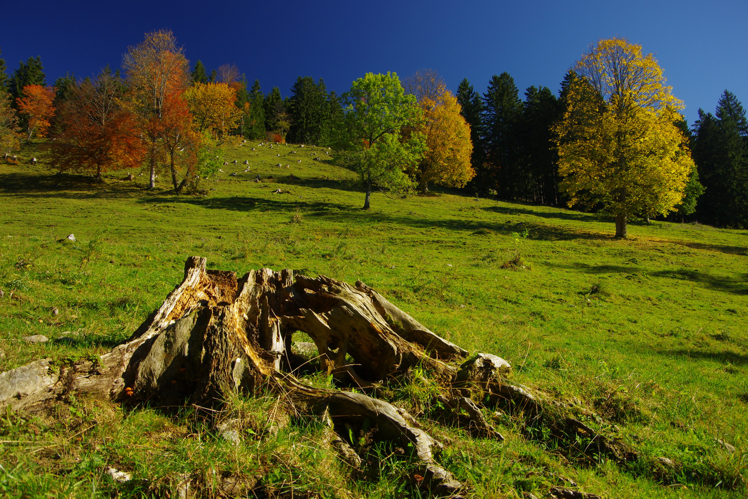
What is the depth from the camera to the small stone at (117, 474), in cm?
253.1
